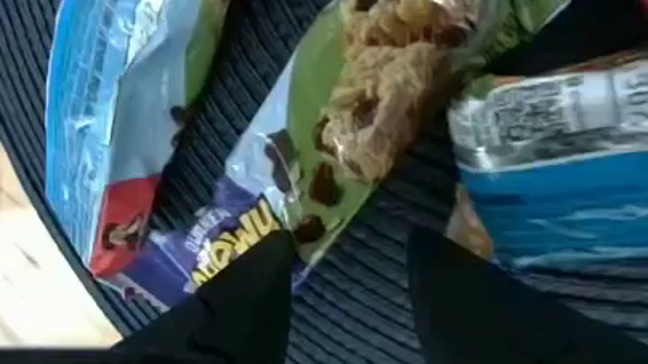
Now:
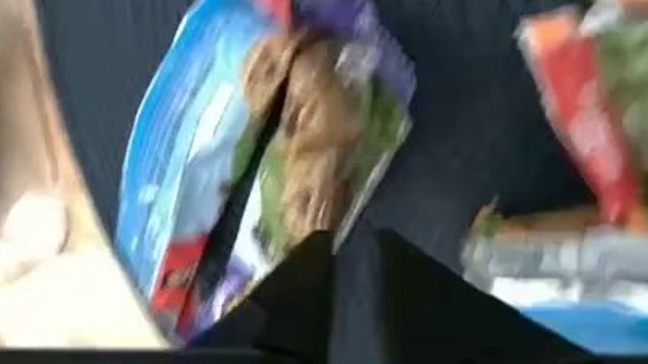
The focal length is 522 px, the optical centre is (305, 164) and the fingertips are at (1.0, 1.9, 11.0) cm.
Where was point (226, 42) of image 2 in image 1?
out of view
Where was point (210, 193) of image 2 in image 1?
[159, 118]
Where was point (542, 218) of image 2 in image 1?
[571, 66]
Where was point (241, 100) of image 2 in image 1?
out of view
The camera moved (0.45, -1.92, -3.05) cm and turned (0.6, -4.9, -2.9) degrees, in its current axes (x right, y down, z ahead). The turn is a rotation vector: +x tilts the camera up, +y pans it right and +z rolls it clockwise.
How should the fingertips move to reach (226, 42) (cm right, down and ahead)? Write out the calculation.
Match in image 1: out of view, so can't triangulate
Depth by eye ~ 12.9 cm
Right of the camera = (x - centre x) * depth / focal length = (226 - 305) * 12.9 / 522 = -2.0 cm
Down from the camera = (y - centre y) * depth / focal length = (42 - 164) * 12.9 / 522 = -3.0 cm
From the fingertips = (right, down, depth) - fingertips = (-2.0, -3.0, 12.9) - (1.0, 1.9, 11.0) = (-3.0, -4.9, 1.9) cm
Between the fingers? no
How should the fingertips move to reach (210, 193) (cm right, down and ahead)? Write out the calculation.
Match in image 1: (159, 118)
Lens distortion: small
With the camera's turn undone = (159, 118) rotated by (-0.6, 4.9, 2.9) degrees = (209, 118)
Disparity in y = 118 - 193 = -75 px
Pixels from centre = 118 - 164 = -46 px
Depth = (focal length * move down - pixels from centre * move ahead) / disparity = (522 * (-1.92) - (-46) * (-3.05)) / (-75) = (-1002.24 - 140.3) / (-75) = -1142.54 / (-75) = 15.2 cm
Right of the camera = (x - centre x) * depth / focal length = (210 - 305) * 15.2 / 522 = -2.8 cm
Down from the camera = (y - centre y) * depth / focal length = (193 - 164) * 15.2 / 522 = 0.8 cm
From the fingertips = (right, down, depth) - fingertips = (-2.8, 0.8, 15.2) - (1.0, 1.9, 11.0) = (-3.8, -1.1, 4.2) cm
Between the fingers? no
